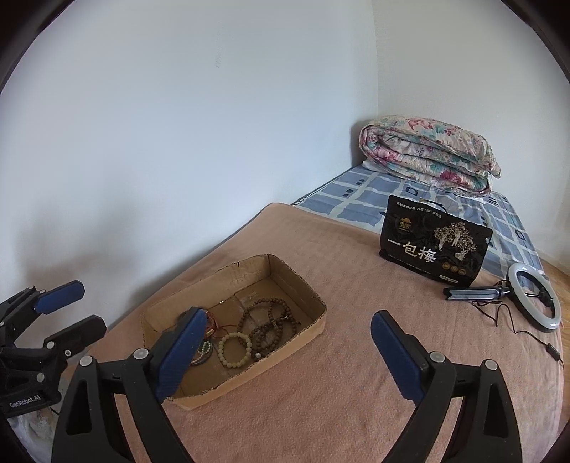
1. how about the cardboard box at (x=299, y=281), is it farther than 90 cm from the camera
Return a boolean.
False
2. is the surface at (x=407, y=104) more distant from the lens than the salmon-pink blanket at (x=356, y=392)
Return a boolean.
True
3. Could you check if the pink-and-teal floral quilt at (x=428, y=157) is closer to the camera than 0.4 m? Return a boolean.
False
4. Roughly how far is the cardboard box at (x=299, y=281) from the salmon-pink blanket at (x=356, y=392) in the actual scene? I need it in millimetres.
194 mm.
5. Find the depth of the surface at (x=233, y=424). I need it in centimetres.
21.6 cm.
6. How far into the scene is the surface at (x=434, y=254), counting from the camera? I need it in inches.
14.7 in.
